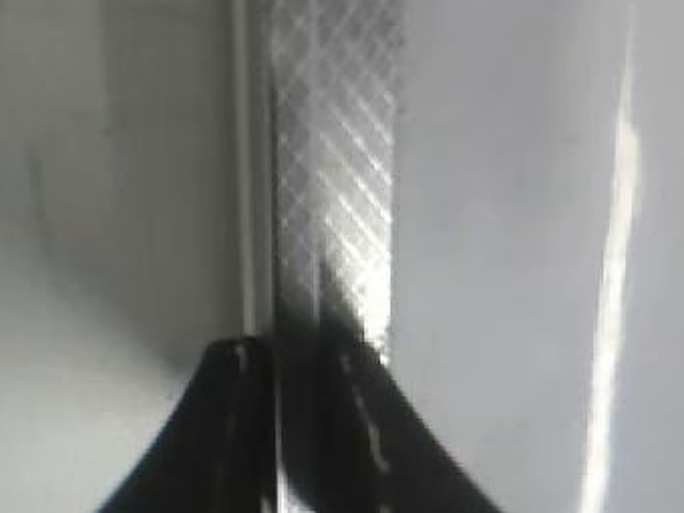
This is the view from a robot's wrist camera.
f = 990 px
What depth would a depth sensor at the camera report for the point at (11, 399)? Roughly is fine. Spell it out. Answer: Twelve centimetres
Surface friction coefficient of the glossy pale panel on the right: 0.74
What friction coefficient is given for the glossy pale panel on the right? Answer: The glossy pale panel's friction coefficient is given as 0.74.
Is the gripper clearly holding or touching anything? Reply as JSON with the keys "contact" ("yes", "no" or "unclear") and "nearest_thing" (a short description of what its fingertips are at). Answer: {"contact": "unclear", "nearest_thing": "shiny vertical strip with a crisscross pattern"}
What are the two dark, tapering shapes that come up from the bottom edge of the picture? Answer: They are the fingers of the gripper.
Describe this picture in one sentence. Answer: A blurry close-up shows dark gripper fingers in front of an upright silvery strip, with a dull grey surface on the left and a glossy pale grey one on the right.
